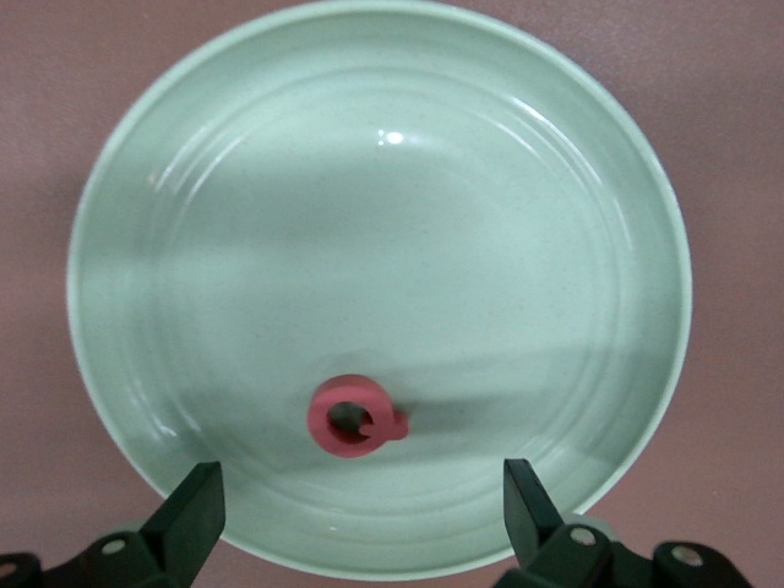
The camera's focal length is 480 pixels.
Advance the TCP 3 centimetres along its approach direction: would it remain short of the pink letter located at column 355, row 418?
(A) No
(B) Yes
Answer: A
